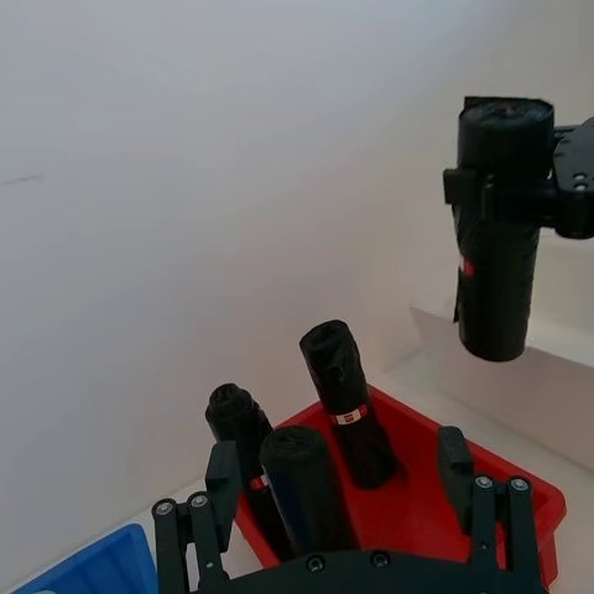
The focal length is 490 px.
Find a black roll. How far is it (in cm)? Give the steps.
Location: (305, 484)
Edges: (275, 500), (338, 481)
Size in the image = √((338 - 275)² + (500 - 481)²) = 66 px
Physical size ≈ 3.8 cm
Depth = focal length · physical size / size in the image = 490 · 3.8 / 66 = 28.2 cm
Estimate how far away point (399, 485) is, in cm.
44.5
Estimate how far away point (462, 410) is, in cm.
52.3
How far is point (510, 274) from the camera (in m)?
0.27
